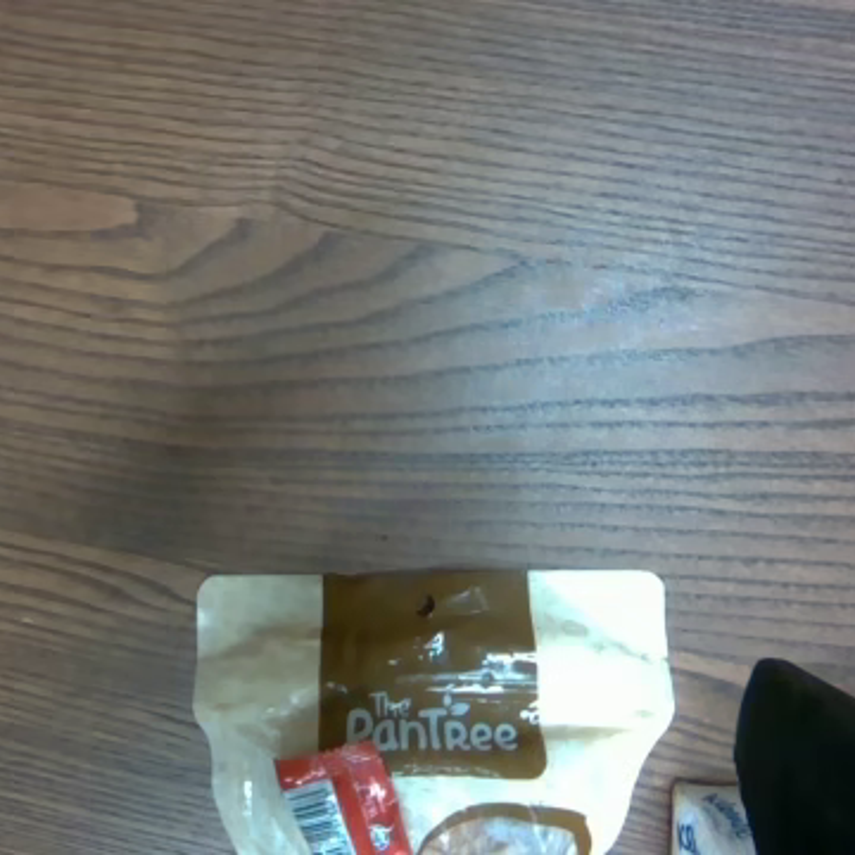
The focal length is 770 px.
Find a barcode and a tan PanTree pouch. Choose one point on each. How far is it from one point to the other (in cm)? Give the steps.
Barcode: pixel (309, 799), depth: about 23.8 cm
Tan PanTree pouch: pixel (485, 668), depth: about 24.8 cm
Gap across the image: about 6.8 cm
Depth gap = 24.8 - 23.8 = 1.0 cm
Distance = sqrt(gap across the image^2 + depth gap^2) = sqrt(6.8^2 + 1.0^2) = 6.9 cm
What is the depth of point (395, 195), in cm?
25.7
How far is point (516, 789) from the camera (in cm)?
23.3
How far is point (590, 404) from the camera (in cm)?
25.4
